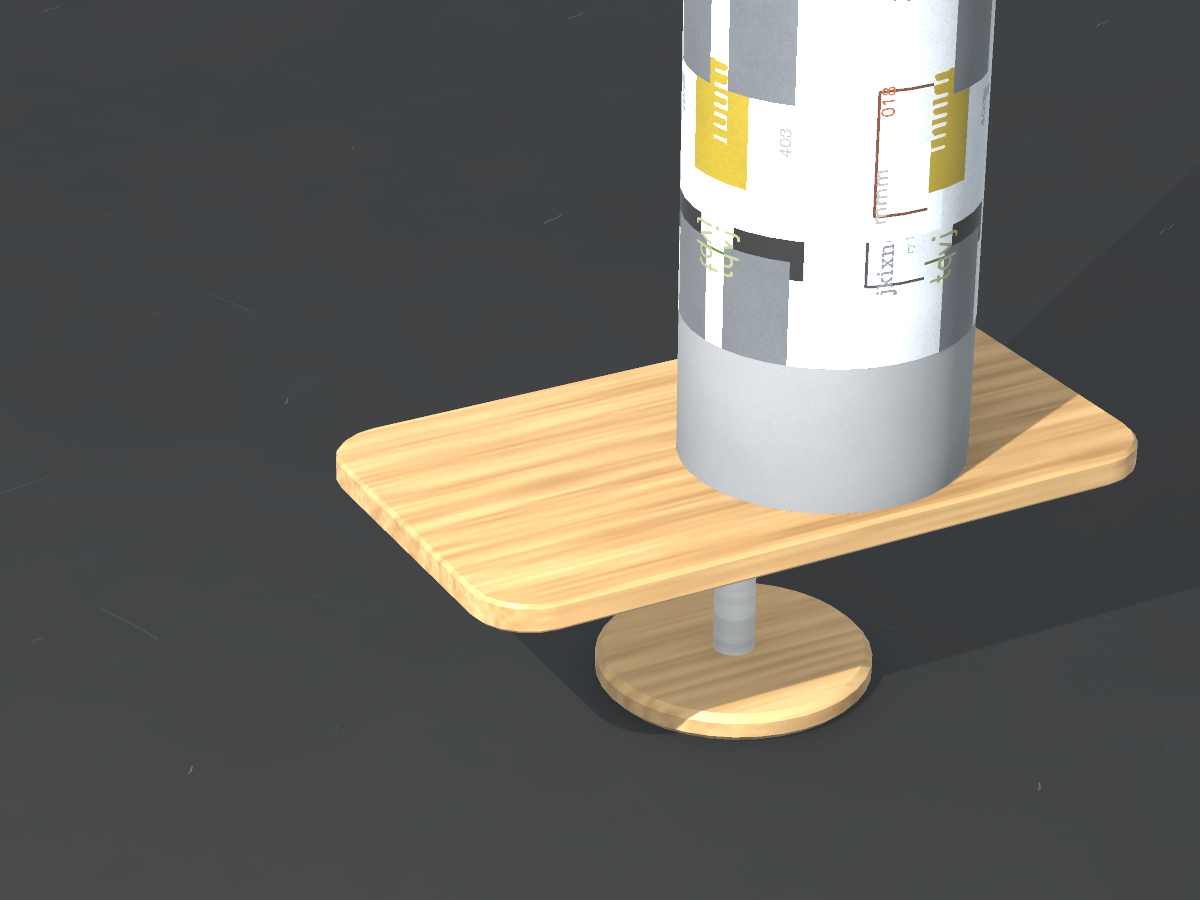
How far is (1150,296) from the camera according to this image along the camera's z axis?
3.686 feet

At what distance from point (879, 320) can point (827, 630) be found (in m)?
0.12

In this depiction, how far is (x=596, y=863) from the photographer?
32.14 inches

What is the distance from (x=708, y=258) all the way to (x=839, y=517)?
2.88 inches

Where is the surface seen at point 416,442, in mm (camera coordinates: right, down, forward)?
(-48, -2, 868)

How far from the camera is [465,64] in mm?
1323

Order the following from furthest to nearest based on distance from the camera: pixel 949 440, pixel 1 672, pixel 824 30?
pixel 1 672 → pixel 949 440 → pixel 824 30

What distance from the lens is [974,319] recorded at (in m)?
0.84

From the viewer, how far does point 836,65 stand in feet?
2.56

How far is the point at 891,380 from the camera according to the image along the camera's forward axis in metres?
0.82

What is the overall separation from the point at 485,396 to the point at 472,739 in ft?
0.68

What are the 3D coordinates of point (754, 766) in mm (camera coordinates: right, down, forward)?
(40, 82, 857)

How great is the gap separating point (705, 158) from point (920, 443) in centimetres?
9.1

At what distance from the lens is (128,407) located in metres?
1.04

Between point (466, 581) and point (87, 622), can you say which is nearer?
point (466, 581)

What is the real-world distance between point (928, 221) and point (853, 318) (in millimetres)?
30

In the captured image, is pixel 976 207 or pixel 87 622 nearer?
pixel 976 207

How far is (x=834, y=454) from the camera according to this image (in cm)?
82.6

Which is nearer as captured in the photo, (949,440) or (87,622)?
(949,440)

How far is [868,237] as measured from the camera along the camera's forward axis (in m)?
0.80

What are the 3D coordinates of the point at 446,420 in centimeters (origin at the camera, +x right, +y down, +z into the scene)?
(-4.1, -0.8, 88.0)

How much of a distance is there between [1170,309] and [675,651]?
29.7 centimetres

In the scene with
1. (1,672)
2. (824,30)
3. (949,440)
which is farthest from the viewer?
(1,672)
